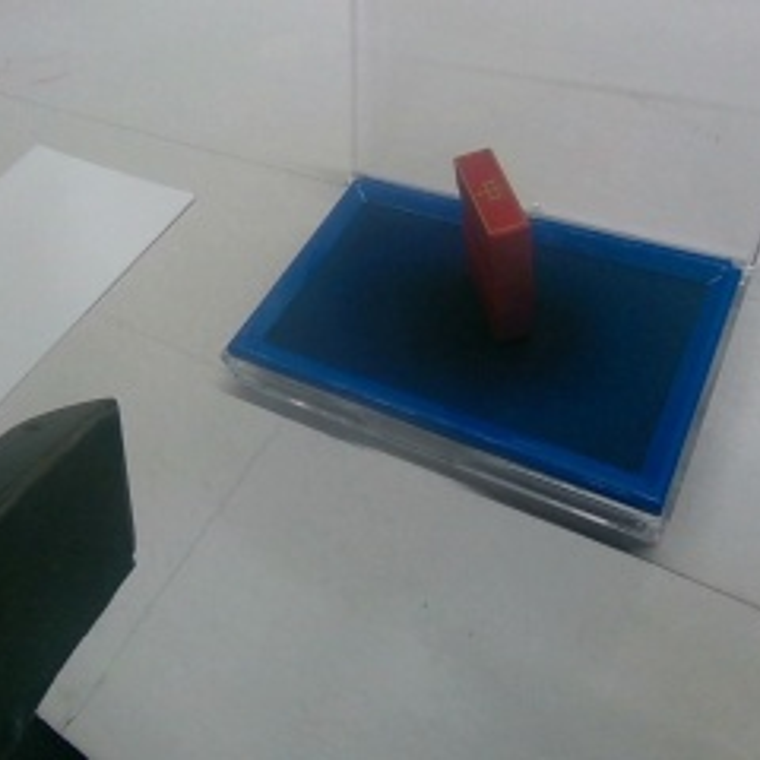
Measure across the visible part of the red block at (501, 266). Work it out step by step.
Physical size ≈ 5.1 cm
Endpoints: (486, 149), (511, 337)
Size in the image = √((511 − 486)² + (337 − 149)²) = 190 px
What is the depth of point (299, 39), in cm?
34.0
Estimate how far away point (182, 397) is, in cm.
22.6
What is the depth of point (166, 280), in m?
0.26
